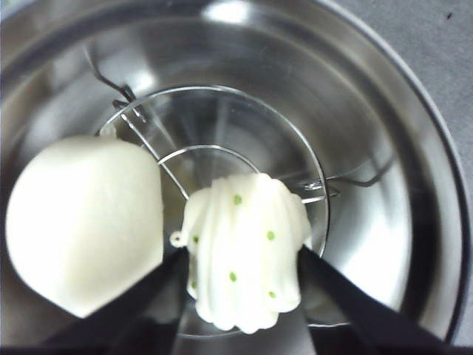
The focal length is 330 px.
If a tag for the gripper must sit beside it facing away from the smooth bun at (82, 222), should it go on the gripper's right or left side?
Right.
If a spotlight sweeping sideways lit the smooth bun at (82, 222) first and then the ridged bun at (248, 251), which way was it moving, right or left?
Right.
